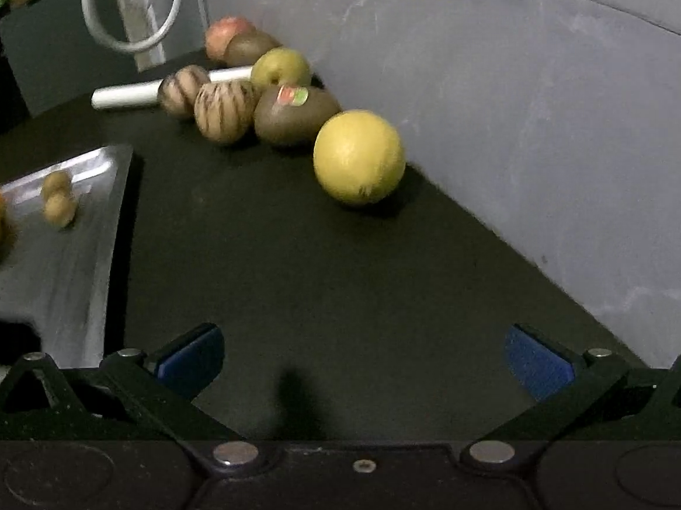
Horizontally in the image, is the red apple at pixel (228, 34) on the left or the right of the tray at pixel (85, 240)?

right

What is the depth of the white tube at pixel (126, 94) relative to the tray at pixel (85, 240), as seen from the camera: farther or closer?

farther

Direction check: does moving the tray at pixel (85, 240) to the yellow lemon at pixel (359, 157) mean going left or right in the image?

right

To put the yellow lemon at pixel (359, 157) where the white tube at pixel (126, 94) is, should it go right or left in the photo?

left

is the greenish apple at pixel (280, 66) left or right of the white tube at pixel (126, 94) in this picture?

right

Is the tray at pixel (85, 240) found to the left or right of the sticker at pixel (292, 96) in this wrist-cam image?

left

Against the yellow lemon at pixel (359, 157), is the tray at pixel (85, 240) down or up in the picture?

down

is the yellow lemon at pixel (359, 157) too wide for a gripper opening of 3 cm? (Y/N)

Y

